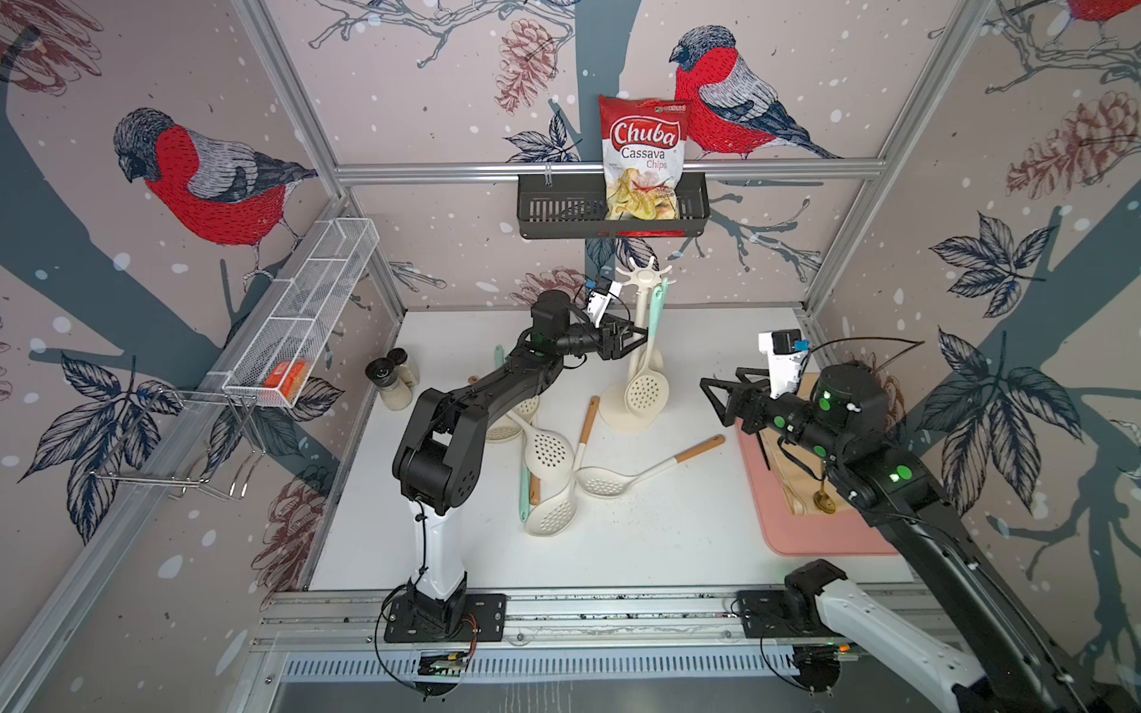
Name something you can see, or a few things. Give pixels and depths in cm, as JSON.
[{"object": "cream salt shaker", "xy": [397, 355], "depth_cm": 100.2}, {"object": "black lid pepper shaker", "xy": [381, 371], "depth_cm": 95.4}]
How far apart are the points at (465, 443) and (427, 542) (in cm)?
16.9
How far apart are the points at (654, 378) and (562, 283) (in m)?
0.467
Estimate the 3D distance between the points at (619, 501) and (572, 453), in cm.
14.4
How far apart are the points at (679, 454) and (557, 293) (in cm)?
45.8
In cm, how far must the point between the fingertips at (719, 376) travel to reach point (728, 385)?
8.4
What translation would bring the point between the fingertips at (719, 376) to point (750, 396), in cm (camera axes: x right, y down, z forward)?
1.0, 1.9, -10.1
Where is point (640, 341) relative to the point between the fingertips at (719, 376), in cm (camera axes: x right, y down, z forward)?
-10.9, -5.6, 11.6
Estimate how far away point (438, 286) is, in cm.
122.8
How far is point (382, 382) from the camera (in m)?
0.938
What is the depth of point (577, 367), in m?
0.805
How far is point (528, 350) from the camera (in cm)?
74.7
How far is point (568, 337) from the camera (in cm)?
77.5
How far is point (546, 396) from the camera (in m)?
1.036
